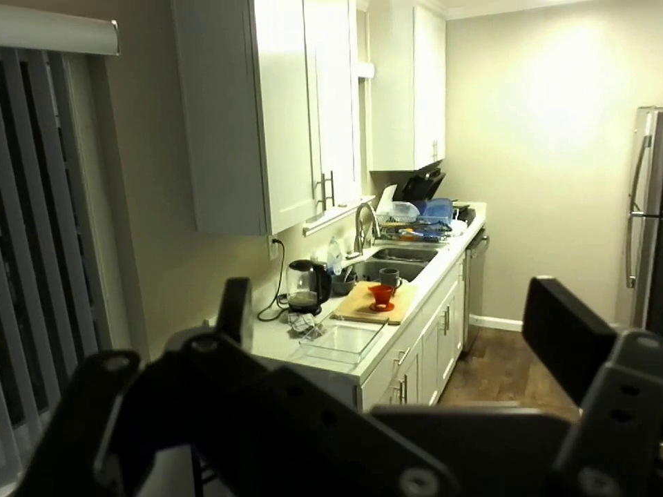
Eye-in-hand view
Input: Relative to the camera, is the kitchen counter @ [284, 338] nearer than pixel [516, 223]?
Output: yes
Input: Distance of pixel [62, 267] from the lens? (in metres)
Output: Close to 1.433 metres.
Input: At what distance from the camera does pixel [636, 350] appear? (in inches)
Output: Its depth is about 4.7 inches.
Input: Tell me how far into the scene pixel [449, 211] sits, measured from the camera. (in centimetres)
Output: 348.0 centimetres or so.
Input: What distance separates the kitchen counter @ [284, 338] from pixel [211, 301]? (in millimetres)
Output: I get 335 millimetres.
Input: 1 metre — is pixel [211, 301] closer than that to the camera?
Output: no
